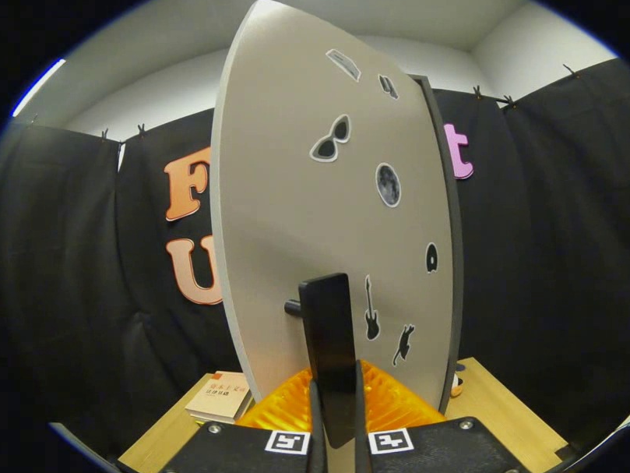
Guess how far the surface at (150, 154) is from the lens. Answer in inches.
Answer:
38.9
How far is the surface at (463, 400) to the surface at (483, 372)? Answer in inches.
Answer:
7.8
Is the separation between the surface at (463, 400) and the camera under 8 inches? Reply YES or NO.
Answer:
NO.
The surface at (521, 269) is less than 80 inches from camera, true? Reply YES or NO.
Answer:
YES.
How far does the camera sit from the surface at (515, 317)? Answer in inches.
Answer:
34.9
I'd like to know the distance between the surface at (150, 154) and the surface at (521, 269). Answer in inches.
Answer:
73.3
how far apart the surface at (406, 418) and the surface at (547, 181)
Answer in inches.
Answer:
51.9
